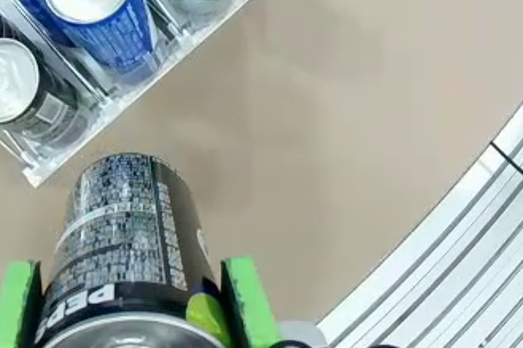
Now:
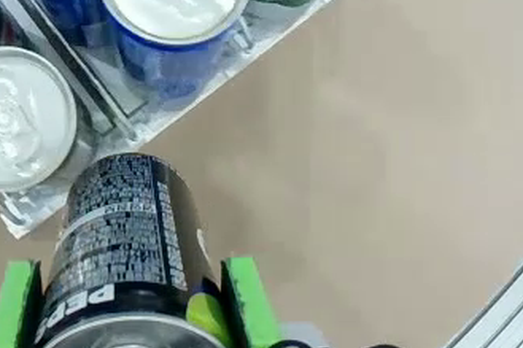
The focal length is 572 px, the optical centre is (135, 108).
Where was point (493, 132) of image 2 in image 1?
[408, 81]
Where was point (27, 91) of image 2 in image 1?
[11, 62]
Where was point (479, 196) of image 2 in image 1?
[399, 134]
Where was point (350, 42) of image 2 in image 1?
[274, 23]
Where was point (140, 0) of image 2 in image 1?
[71, 1]
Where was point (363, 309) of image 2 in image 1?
[302, 229]
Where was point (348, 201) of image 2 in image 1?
[281, 143]
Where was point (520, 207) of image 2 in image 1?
[442, 141]
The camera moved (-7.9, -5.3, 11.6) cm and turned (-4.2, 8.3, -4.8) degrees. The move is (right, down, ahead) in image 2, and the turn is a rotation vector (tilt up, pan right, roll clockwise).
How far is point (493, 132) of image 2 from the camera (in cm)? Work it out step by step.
Same point in image 1: (408, 81)
Lens distortion: too large to triangulate
Estimated depth ≈ 32.1 cm
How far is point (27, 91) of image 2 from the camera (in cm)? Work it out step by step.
Same point in image 1: (11, 62)
Lens distortion: small
Corrected for the turn = (11, 62) rotated by (4.2, -8.3, 4.8) degrees = (-74, 2)
Shift in x = -74 − 27 = -101 px
Pixels from centre = -74 − 135 = -209 px
Depth = (focal length × move right − pixels from centre × move ahead) ÷ shift = (572 × (-7.9) − (-209) × 11.6) ÷ (-101) = (-4518.8 − (-2424.4)) ÷ (-101) = -2094.4 ÷ (-101) = 20.7 cm
